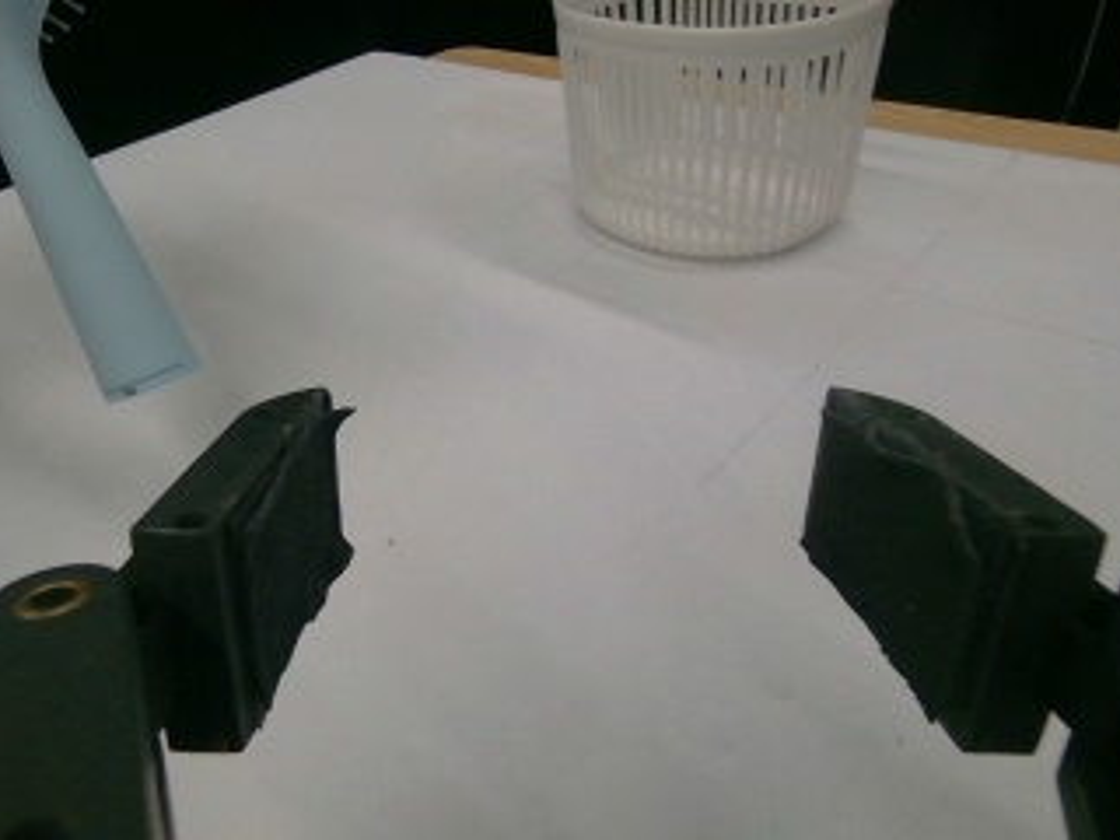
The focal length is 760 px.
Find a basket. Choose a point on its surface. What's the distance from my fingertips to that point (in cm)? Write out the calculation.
Where the fingertips would meet: at (573, 464), depth: about 11.2 cm
Basket: at (719, 85), depth: about 26.7 cm
Forward = object depth - fingertip depth = 26.7 - 11.2 = 15.5 cm
Right of the fingertips: about 6.4 cm
Down from the fingertips: about -12.4 cm
Distance = sqrt(forward^2 + right^2 + down^2) = sqrt(15.5^2 + 6.4^2 + (-12.4)^2) = 20.9 cm
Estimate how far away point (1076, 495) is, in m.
0.21
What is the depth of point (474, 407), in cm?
26.7
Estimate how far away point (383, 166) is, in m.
0.45
